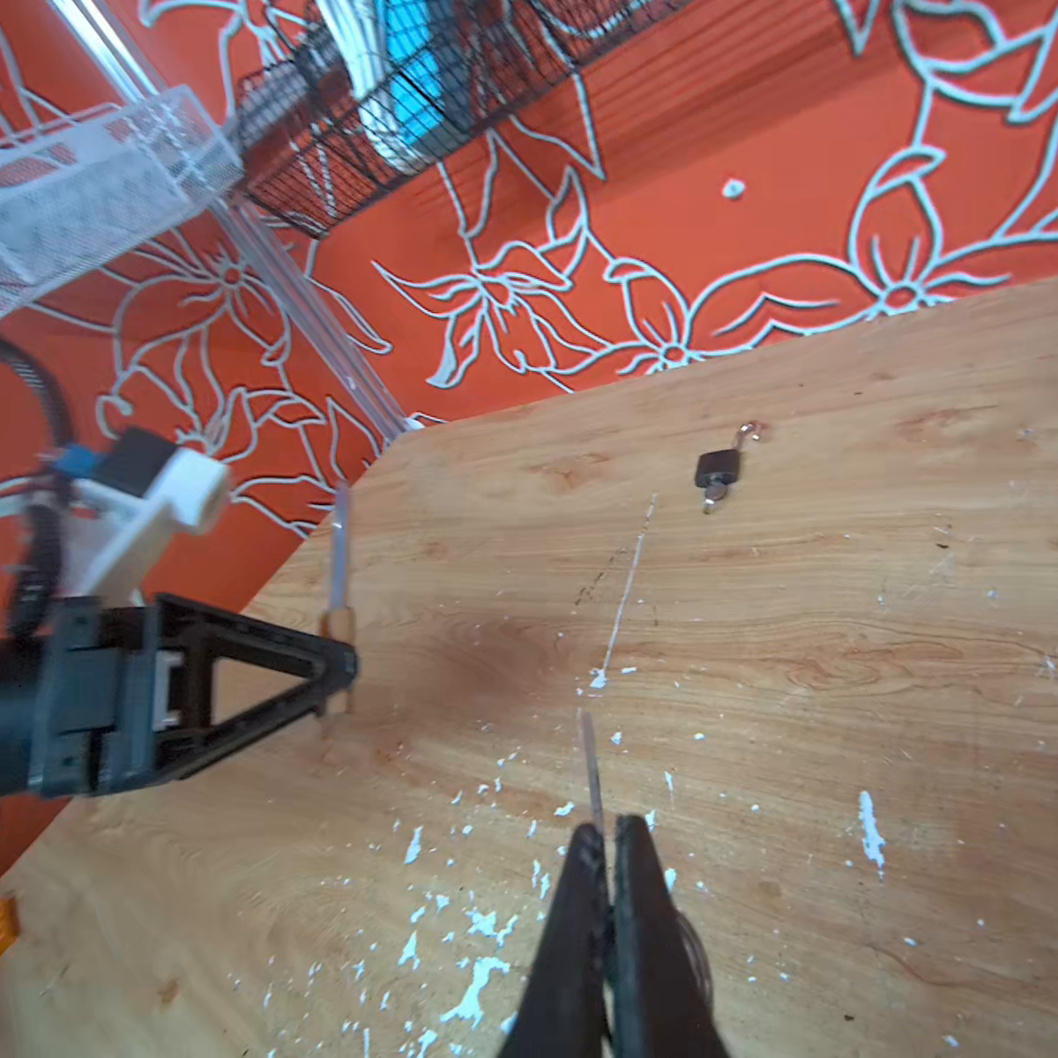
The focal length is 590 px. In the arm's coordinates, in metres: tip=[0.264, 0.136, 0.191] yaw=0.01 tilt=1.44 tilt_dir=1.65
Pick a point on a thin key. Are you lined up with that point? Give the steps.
Thin key: pixel (592, 766)
Going straight down, the gripper lands: below the image
Error right in the image ≈ -0.094 m
Error up in the image ≈ 0.135 m
Image right, in the arm's axes = (cos(yaw), sin(yaw)) = (cos(0.01), sin(0.01)) = (1.000, 0.010)
Image up, in the arm's axes = (-sin(yaw), cos(yaw)) = (-0.010, 1.000)
Move = error right × image right + error up × image up = -0.094 × (1.000, 0.010) + 0.135 × (-0.010, 1.000) = (-0.095, 0.134) m
Goal = tip + move = (0.264, 0.136) + (-0.095, 0.134) = (0.169, 0.270) m
Length of the move = √((-0.095)² + 0.134²) = 0.164 m
Lined up (within 0.02 m)? 0.164 ≥ 0.02, so no
